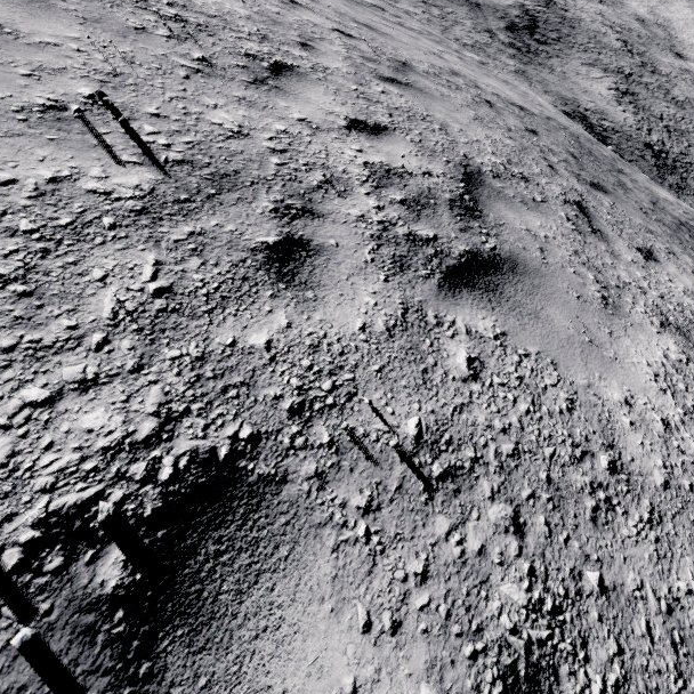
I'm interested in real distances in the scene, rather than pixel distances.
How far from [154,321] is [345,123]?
2.86 metres

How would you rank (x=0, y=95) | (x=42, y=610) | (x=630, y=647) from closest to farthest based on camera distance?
(x=42, y=610), (x=630, y=647), (x=0, y=95)

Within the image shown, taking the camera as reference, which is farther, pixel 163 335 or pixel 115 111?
pixel 115 111

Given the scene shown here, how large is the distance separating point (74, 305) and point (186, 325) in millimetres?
371

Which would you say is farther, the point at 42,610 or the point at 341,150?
the point at 341,150

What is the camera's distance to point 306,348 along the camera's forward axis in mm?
1555

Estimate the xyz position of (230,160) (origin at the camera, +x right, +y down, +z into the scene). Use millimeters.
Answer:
(-721, -1145, 2232)

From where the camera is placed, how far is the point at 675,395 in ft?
8.44

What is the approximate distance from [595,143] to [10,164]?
17823mm

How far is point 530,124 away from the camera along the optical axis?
8044 mm

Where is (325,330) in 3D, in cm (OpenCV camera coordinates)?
(-10, -7, 166)

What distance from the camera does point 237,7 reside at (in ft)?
14.5

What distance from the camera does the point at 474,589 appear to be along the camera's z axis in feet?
4.05

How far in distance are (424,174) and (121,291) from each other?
9.26 ft

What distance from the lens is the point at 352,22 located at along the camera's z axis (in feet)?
24.2

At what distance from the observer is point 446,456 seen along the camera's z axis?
4.94 feet

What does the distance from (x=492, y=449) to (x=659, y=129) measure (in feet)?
247

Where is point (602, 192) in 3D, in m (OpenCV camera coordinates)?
(4.43, -2.69, 6.46)

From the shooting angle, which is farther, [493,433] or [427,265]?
[427,265]

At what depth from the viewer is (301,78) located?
3.63 meters

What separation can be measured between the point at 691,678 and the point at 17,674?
209 cm

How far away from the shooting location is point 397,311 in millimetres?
1953

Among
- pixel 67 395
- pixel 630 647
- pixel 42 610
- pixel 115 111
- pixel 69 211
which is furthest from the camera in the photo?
pixel 115 111
